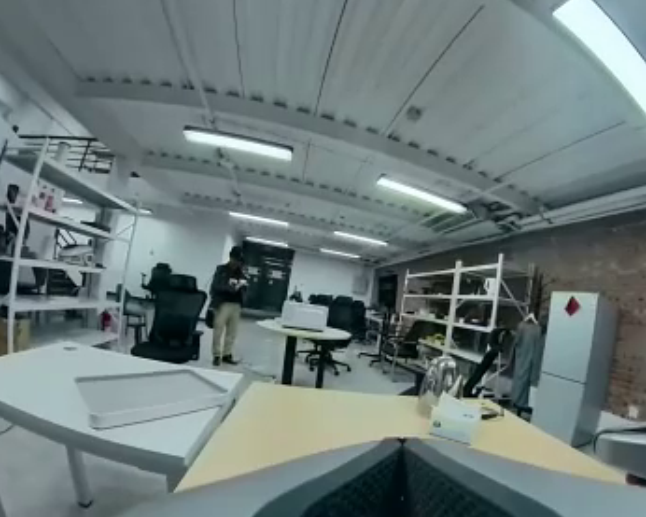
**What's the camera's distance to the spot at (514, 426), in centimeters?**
around 69.2 cm

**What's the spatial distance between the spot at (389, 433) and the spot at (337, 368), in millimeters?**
around 3806 mm

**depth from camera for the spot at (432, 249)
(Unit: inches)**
around 209.5 in

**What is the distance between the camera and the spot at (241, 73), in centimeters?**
around 240.2 cm

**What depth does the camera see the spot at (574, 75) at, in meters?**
around 1.331 m

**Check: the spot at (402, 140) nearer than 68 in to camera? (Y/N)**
N

